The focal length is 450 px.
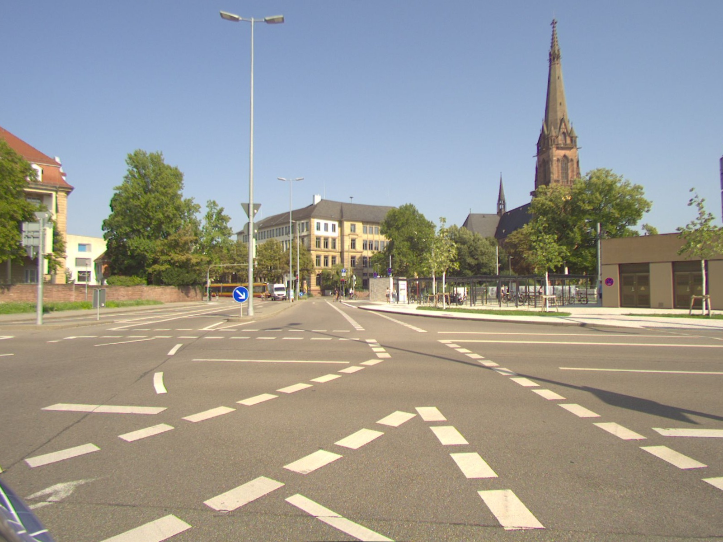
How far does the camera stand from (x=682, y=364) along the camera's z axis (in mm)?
7869

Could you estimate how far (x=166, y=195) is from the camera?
67.4 meters

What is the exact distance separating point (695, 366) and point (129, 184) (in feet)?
256

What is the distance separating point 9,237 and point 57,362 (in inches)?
1808

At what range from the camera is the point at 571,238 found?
7245cm

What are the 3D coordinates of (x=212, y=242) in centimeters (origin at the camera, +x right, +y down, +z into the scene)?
(-2261, -414, 6827)

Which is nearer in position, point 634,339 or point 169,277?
point 634,339

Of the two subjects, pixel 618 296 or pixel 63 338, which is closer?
pixel 63 338

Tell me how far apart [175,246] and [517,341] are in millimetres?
62117

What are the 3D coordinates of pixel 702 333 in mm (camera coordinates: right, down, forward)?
(10030, 1787, 13308)

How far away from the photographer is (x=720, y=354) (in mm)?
8935

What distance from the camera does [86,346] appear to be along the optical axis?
10385 millimetres

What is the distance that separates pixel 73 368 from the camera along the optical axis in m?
7.86

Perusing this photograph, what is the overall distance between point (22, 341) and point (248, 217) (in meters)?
9.01

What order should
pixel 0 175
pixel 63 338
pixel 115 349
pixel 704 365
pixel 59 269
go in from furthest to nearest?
1. pixel 59 269
2. pixel 0 175
3. pixel 63 338
4. pixel 115 349
5. pixel 704 365

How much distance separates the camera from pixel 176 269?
2553 inches

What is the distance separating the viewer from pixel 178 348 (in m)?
9.87

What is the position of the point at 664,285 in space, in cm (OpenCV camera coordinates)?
(1868, 88, 2790)

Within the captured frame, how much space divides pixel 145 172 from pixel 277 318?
5856cm

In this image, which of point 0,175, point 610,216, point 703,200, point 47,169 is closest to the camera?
point 703,200

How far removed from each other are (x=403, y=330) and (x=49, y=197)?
6433 centimetres

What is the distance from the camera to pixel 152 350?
386 inches

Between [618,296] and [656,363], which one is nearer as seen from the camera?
[656,363]
